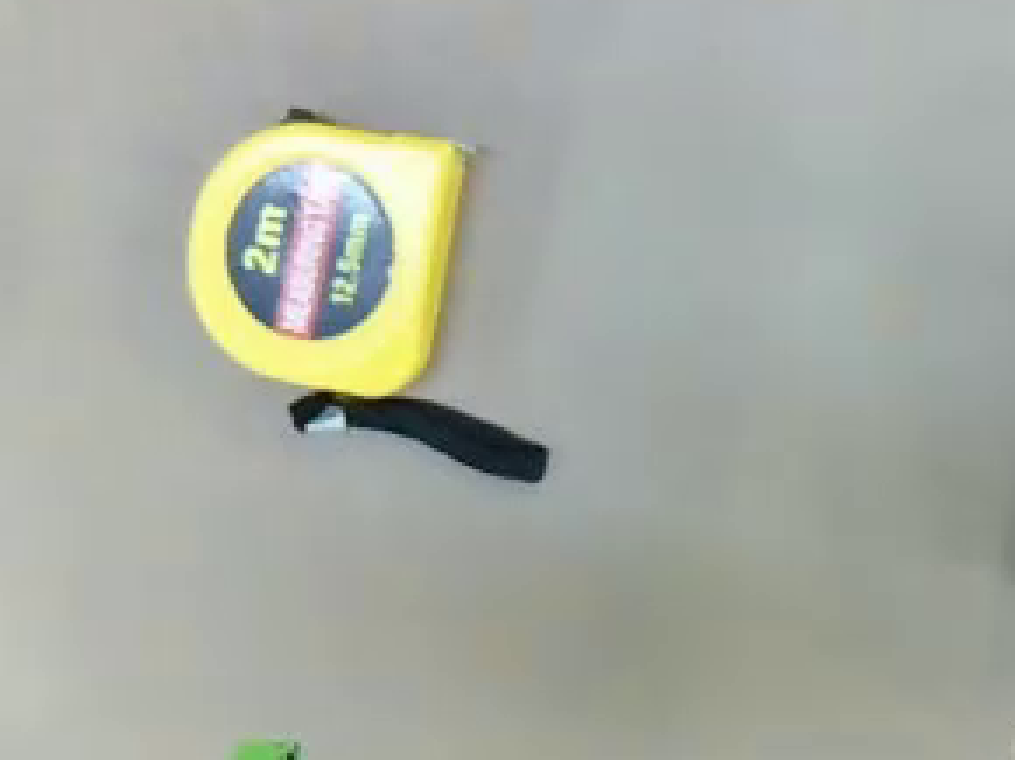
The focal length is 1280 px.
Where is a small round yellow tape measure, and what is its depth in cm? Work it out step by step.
Position in the image: (320, 218)
Edge pixels: (298, 382), (339, 126)
Size in pixels = √((339 - 298)² + (382 - 126)²) = 259 px
Real size ≈ 5.7 cm
Depth = focal length × real size / size in pixels = 1280 × 5.7 / 259 = 28.2 cm
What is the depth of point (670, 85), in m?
0.28
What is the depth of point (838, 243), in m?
0.29
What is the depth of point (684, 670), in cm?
30.3
